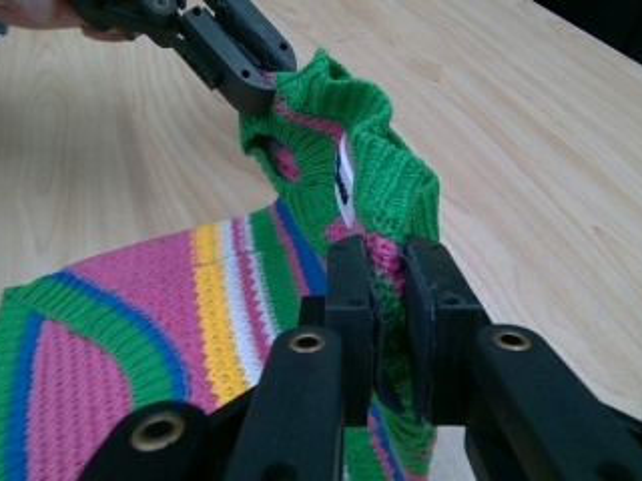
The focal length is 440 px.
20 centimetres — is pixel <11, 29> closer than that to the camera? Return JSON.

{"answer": false}

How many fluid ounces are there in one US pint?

16 US fluid ounces

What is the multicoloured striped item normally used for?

Being worn as clothing

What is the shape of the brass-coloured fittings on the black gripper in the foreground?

The brass-coloured fittings are round and ring-shaped.

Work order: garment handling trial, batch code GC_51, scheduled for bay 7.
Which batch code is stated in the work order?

The batch code stated in the work order is GC_51.

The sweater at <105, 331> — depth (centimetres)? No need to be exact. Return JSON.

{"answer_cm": 21}

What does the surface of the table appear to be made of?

Wood or wood-effect laminate

